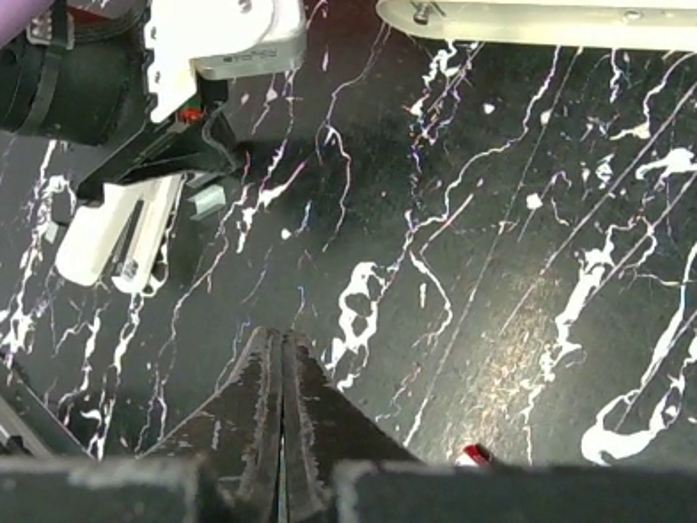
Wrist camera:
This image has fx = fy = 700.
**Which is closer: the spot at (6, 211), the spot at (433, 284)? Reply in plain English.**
Going with the spot at (433, 284).

